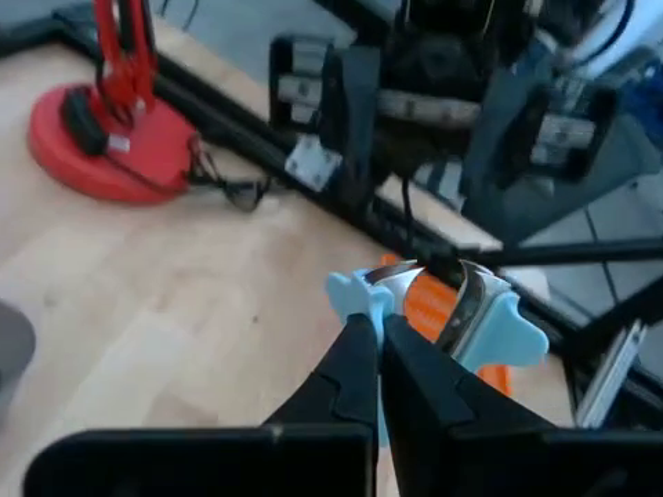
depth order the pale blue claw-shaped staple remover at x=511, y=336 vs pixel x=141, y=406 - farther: Pixel x=141, y=406
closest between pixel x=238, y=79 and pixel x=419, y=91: Pixel x=419, y=91
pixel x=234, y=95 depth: 0.574 m
